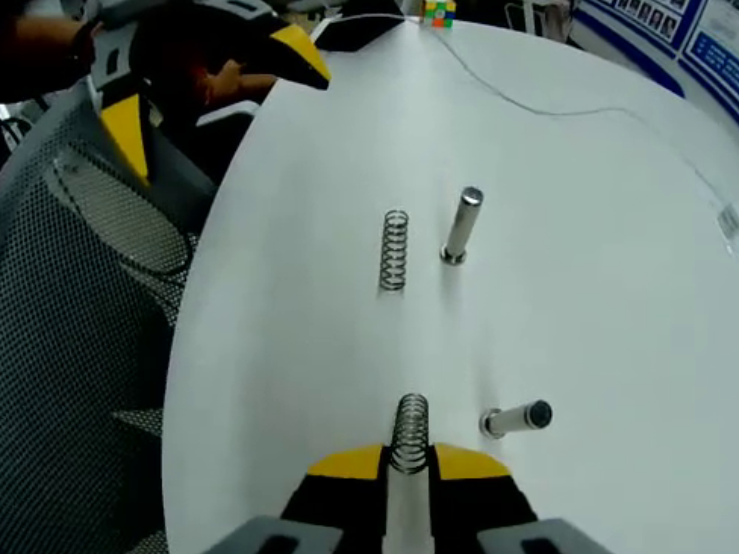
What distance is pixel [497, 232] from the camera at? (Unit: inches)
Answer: 8.3 in
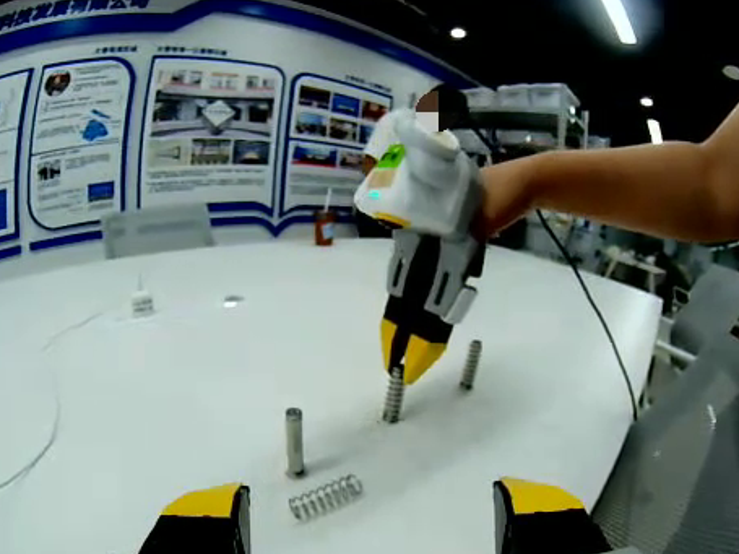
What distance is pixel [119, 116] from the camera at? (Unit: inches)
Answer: 58.4 in
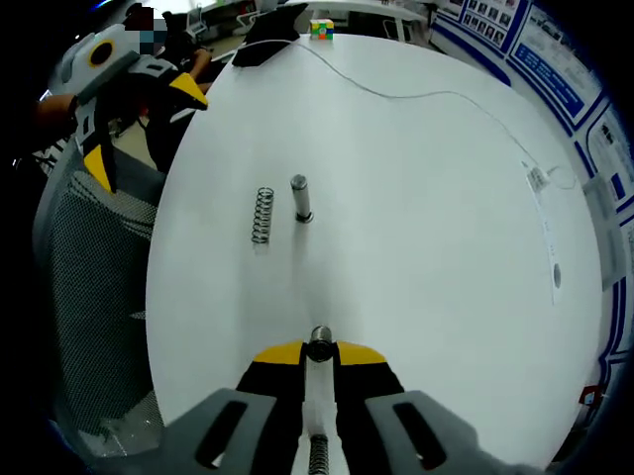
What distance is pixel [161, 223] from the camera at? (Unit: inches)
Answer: 7.6 in
